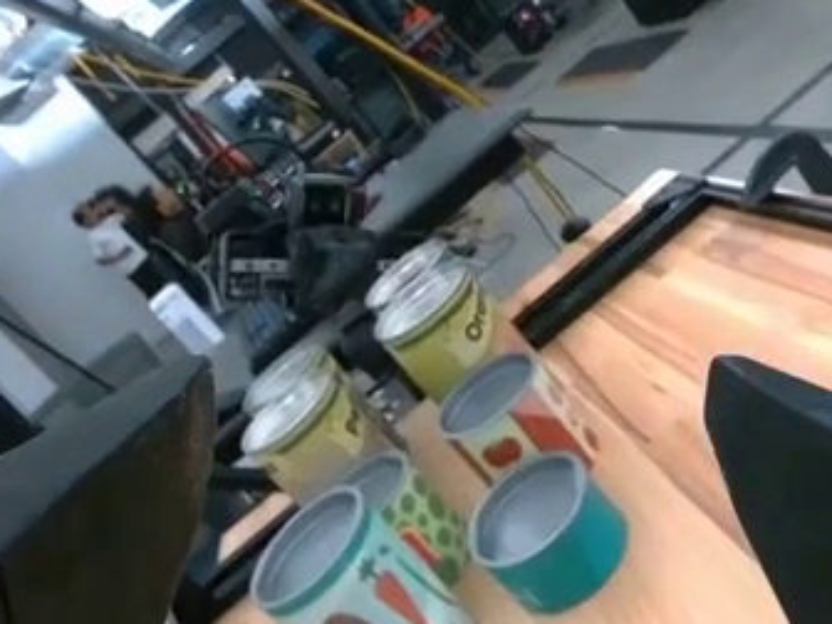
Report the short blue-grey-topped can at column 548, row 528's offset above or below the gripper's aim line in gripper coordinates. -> Down by 180 millimeters
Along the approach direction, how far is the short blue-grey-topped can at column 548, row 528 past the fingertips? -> 188 millimeters
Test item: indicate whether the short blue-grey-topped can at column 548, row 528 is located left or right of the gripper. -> Right
